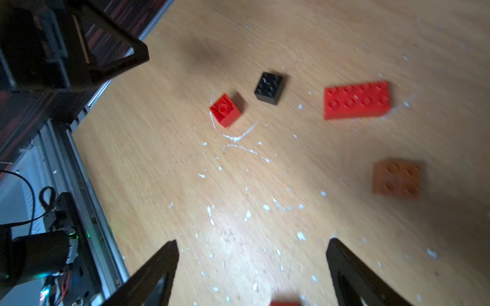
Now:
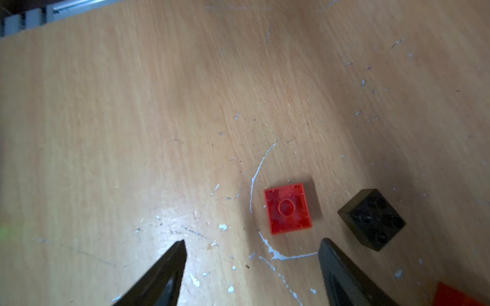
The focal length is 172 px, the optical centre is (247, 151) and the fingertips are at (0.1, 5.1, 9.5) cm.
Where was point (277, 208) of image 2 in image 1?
[219, 112]
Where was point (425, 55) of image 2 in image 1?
out of view
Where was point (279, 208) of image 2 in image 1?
[220, 112]
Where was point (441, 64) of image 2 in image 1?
out of view
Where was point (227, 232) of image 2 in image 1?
[208, 145]
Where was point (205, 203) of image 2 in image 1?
[192, 139]
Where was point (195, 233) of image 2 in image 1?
[193, 155]
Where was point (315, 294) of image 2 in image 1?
[261, 144]
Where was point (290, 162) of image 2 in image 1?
[224, 91]
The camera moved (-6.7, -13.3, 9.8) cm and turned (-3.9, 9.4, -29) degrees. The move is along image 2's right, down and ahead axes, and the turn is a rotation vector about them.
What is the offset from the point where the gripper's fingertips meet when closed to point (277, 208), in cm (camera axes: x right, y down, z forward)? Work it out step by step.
Match in image 1: (219, 112)
Lens distortion: small
With the camera's turn undone = (219, 112) rotated by (3.9, -9.4, 29) degrees = (216, 82)
Disparity in y = 82 - 208 = -126 px
Pixels from centre = 82 - 151 = -69 px
Depth = (focal length * move down - pixels from centre * move ahead) / disparity = (172 * (-13.3) - (-69) * 9.8) / (-126) = (-2287.6 - (-676.2)) / (-126) = -1611.4 / (-126) = 12.8 cm
Right of the camera ≈ 2.2 cm
Down from the camera ≈ 4.0 cm
From the fingertips = (right, down, depth) - fingertips = (2.2, 4.0, 12.8) - (0.1, 5.1, 9.5) = (2.1, -1.1, 3.3) cm
Is that point where the fingertips would close? no
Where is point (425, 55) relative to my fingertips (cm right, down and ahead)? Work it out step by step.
Match in image 1: out of view, so can't triangulate
Depth by eye ≈ 18.4 cm
Right of the camera ≈ 19.1 cm
Down from the camera ≈ -9.6 cm
From the fingertips = (right, down, depth) - fingertips = (19.1, -9.6, 18.4) - (0.1, 5.1, 9.5) = (19.0, -14.7, 8.9) cm
Is that point where the fingertips would close? no
